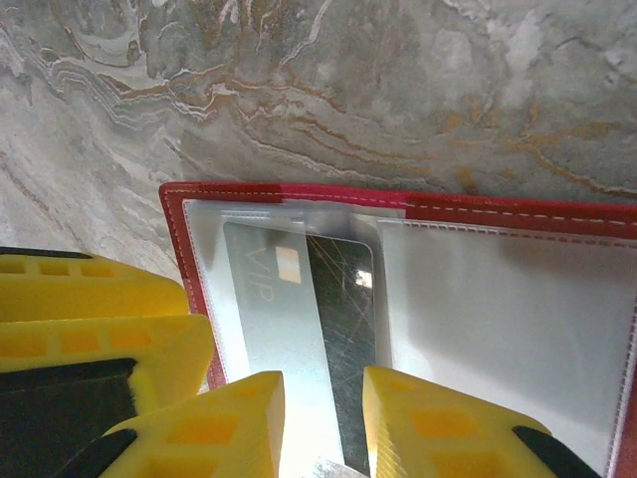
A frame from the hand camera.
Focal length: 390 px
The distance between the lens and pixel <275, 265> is 13 cm.
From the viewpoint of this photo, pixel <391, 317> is 11 cm away.
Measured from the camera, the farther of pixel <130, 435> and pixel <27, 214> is pixel <27, 214>.
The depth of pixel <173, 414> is 7 cm.
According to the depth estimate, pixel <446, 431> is 7 cm from the camera.
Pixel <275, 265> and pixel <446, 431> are 8 cm apart.
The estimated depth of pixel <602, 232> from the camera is 7 cm.
